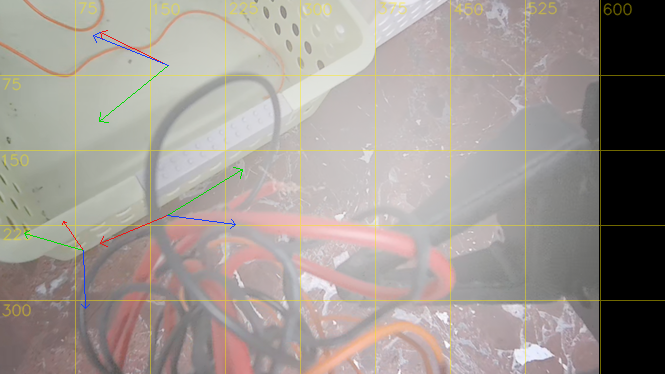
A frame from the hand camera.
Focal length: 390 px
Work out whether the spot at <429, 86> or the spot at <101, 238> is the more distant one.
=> The spot at <429, 86> is more distant.
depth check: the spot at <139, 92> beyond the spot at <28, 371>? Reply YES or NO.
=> YES.
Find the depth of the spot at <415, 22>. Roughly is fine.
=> 13 in or so.
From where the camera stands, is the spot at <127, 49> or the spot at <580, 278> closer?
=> The spot at <580, 278>, by the look of it.
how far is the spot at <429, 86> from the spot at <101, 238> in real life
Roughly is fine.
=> Around 10 in, point to point.
